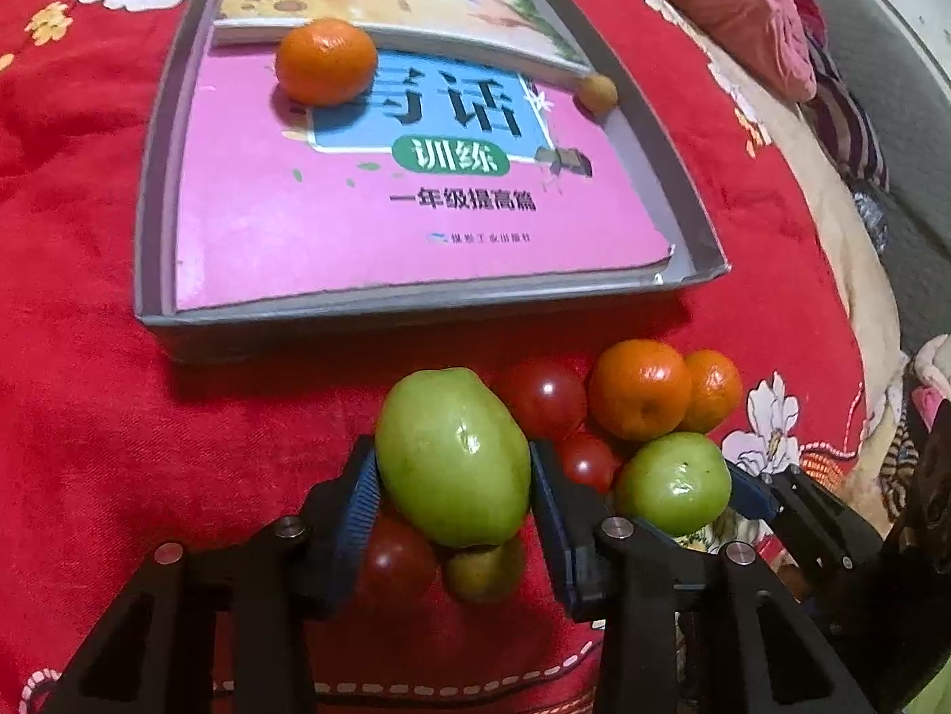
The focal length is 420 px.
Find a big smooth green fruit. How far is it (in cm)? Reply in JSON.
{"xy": [453, 458], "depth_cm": 9.7}
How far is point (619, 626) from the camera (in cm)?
5.3
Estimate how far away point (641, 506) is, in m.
0.13
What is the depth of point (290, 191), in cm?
12.7
